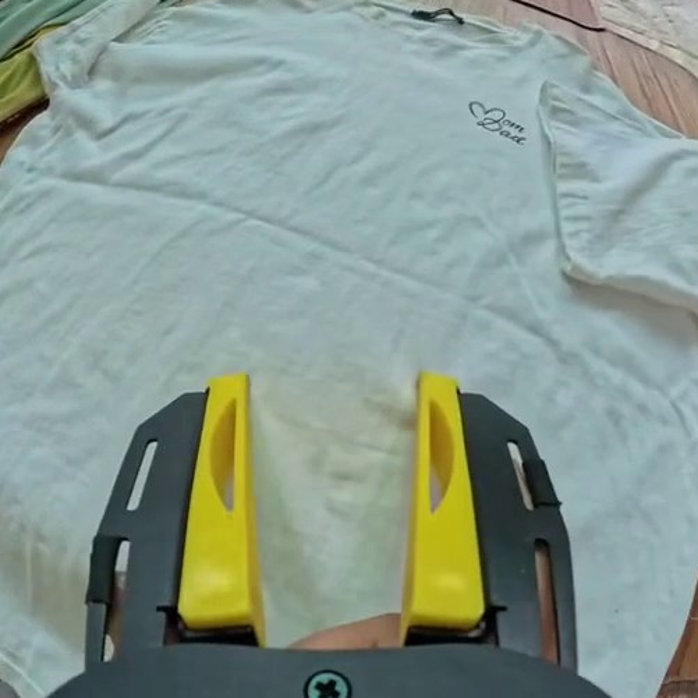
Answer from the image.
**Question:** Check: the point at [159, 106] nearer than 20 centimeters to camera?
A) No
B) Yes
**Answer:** A

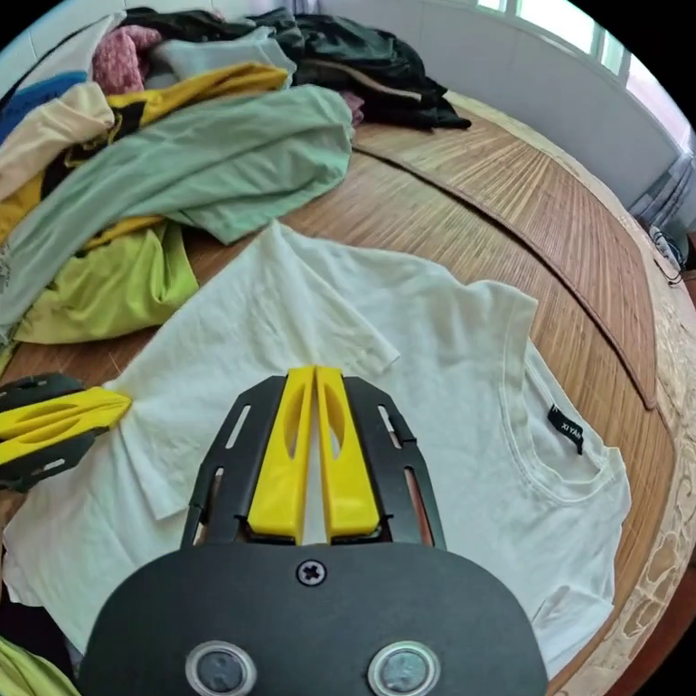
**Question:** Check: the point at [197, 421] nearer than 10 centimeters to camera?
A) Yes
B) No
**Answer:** B

